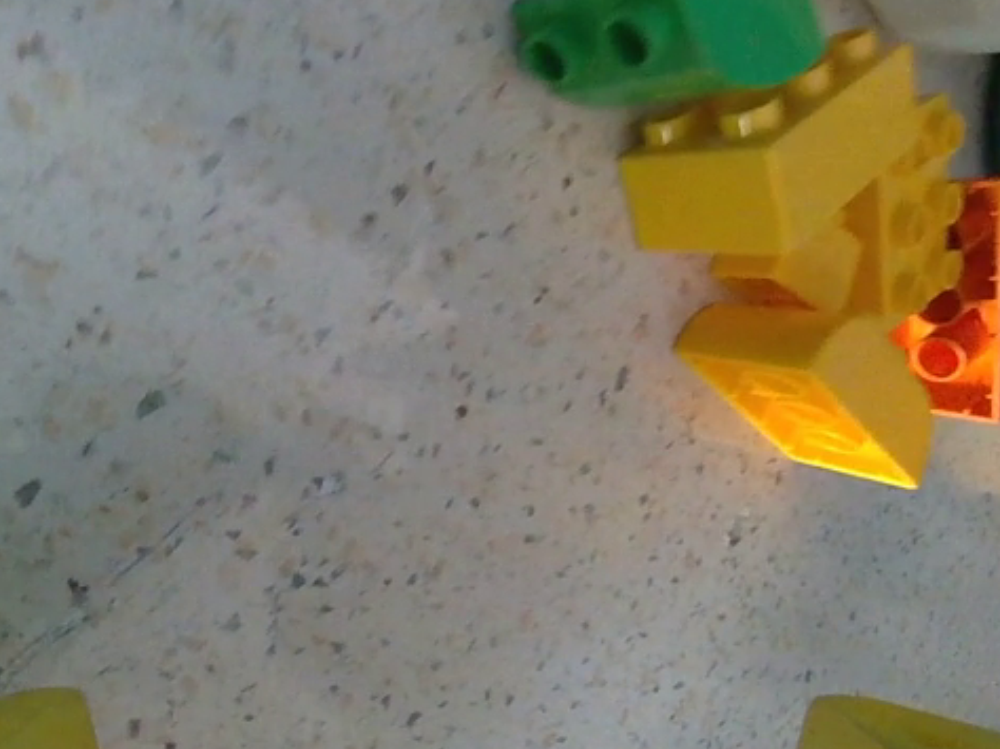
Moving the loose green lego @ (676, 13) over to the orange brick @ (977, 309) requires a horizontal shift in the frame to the right.
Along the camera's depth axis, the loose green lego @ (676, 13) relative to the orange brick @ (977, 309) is closer.
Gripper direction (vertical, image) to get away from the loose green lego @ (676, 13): down.
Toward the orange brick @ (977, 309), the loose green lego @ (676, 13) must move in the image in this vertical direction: down.
